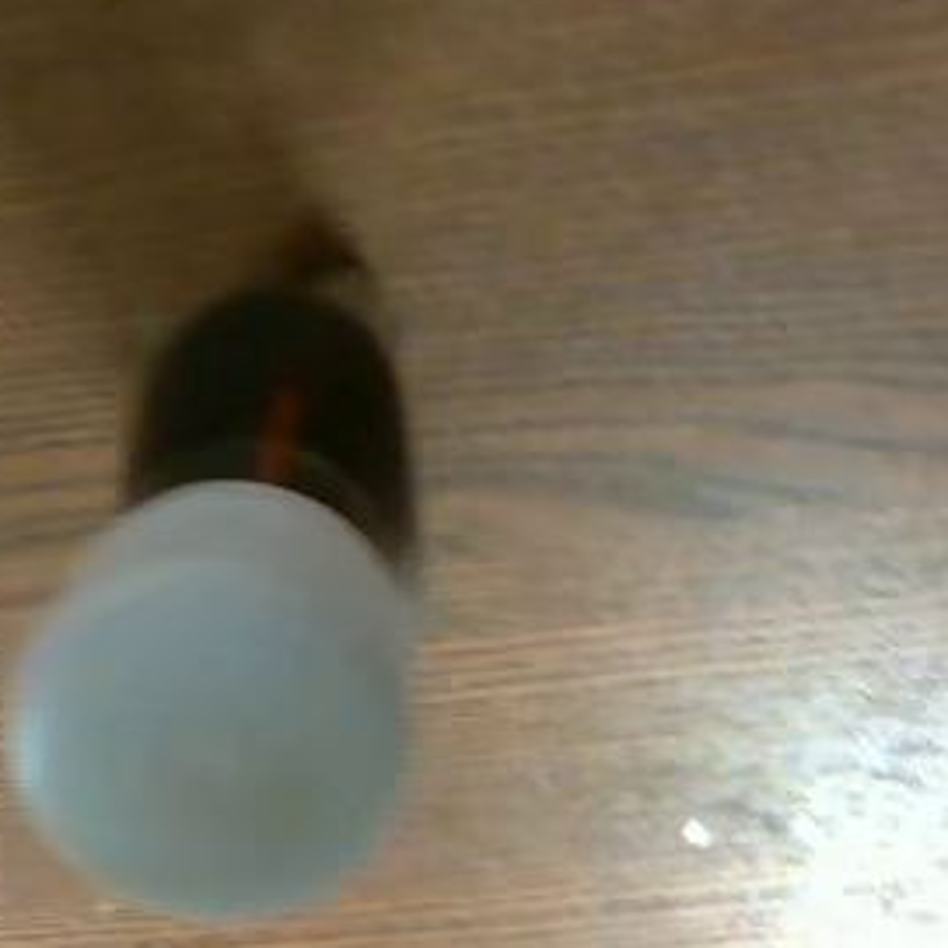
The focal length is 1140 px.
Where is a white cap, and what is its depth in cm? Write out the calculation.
Location: (211, 683)
Opposite edges: (192, 919), (227, 483)
Apparent span = √((227 - 192)² + (919 - 483)²) = 437 px
True span ≈ 3.3 cm
Depth = focal length × true span / apparent span = 1140 × 3.3 / 437 = 8.6 cm
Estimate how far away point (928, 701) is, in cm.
19.4
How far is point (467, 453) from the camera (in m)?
0.189
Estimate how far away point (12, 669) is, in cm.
20.3
